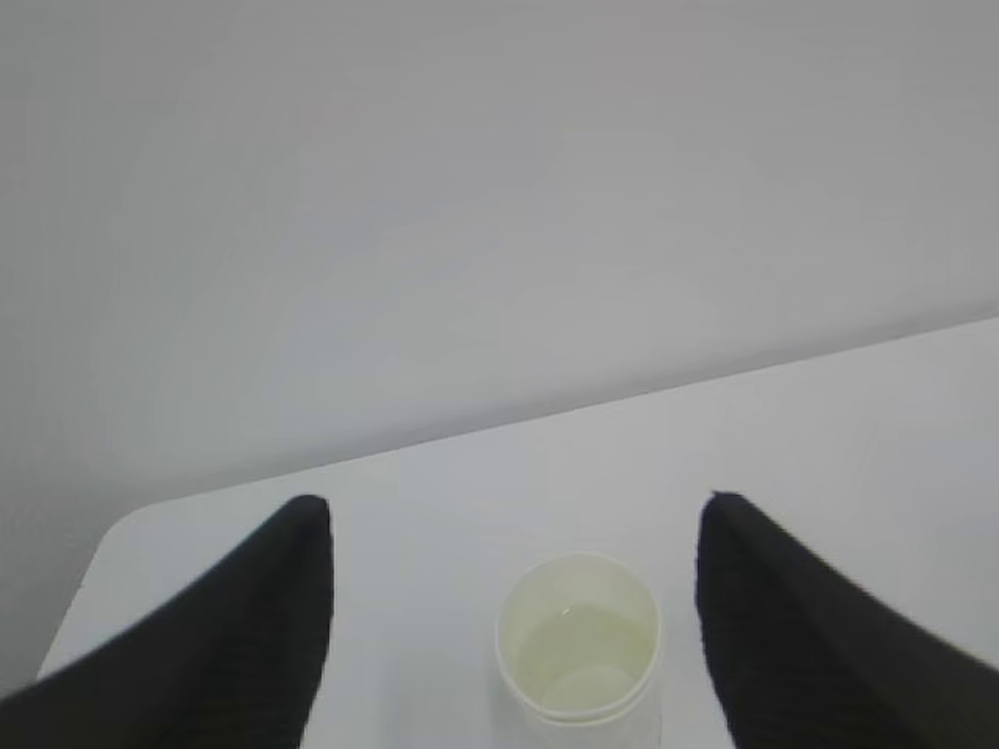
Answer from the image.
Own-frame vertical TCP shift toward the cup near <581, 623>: down
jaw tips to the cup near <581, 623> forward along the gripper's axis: 18cm
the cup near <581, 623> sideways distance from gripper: right by 3cm
